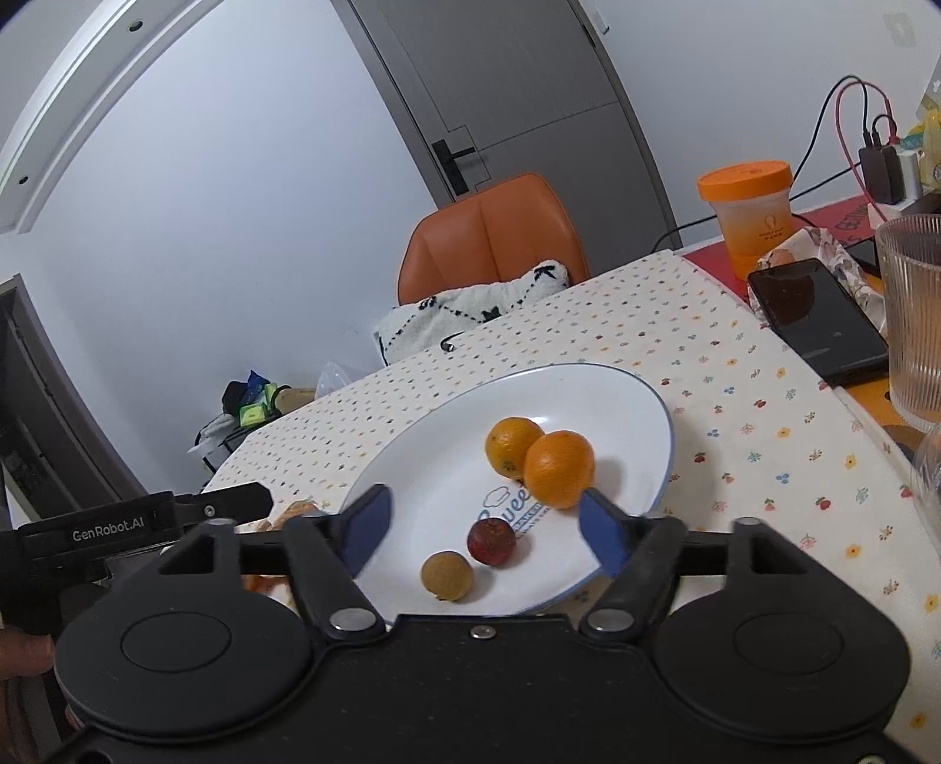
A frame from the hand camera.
(1) Someone wants to drag the small dark red fruit located at (491, 539) to the dark phone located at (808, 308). Do they drag it right or left in the picture?
Solution: right
(2) Measured against the dark phone, does the brownish-yellow fruit located at (507, 444) sit left or right in the frame?
Solution: left
(3) If the gripper fingers can only open to 1.1 cm, is the small dark red fruit located at (491, 539) too wide to fit between them? Write 1 for yes and 0 for no.
Solution: 1
(4) Ignoring left and right, is the dark phone up or down from the white plate located at (439, 476) in the picture?
Solution: up
(5) Could you work out how the white plate located at (439, 476) must move to reach the small dark red fruit located at (491, 539), in terms of the camera's left/right, up/down and forward/back? In centimeters, please.
Solution: 3.5 cm right / 1.3 cm down / 9.3 cm back
(6) Up or down: where is the brownish-yellow fruit located at (507, 444) in the image relative to the dark phone?
Solution: down
